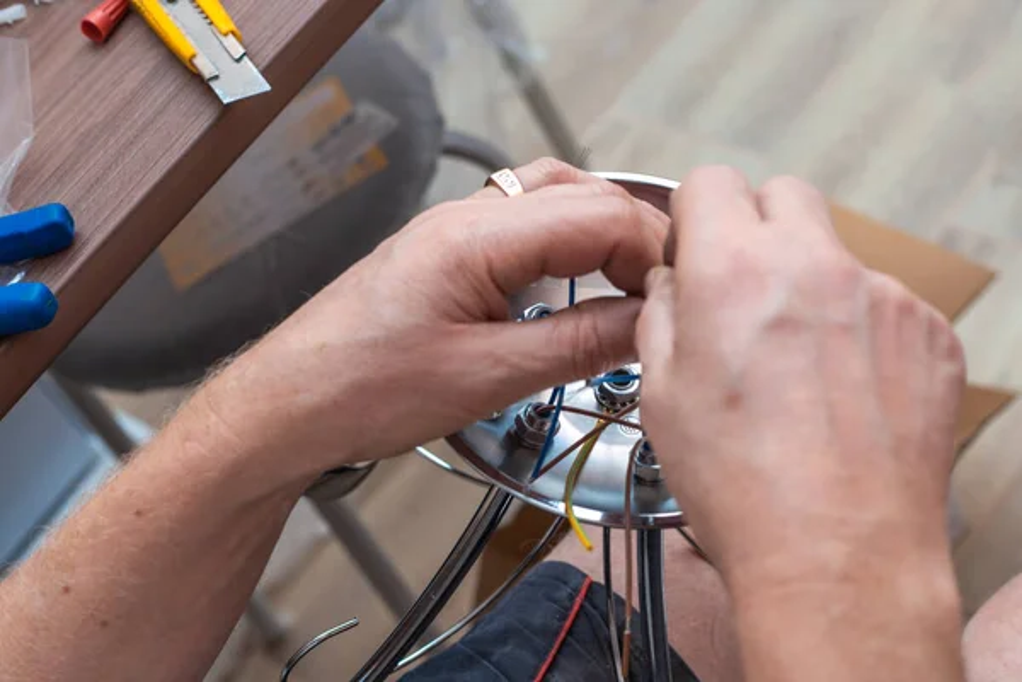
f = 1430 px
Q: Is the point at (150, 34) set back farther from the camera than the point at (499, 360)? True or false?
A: True.
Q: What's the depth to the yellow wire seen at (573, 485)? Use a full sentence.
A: The yellow wire seen at (573, 485) sits 21.1 inches from the camera.
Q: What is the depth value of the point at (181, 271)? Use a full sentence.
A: From where the picture was taken, the point at (181, 271) is about 29.0 inches away.
